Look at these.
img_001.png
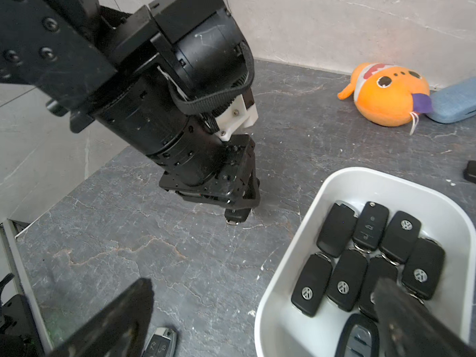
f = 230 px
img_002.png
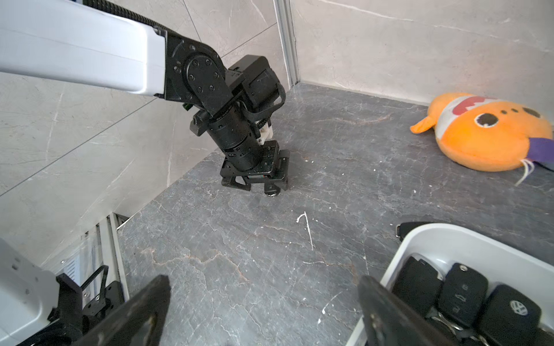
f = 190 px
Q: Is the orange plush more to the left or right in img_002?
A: right
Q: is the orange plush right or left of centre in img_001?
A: right
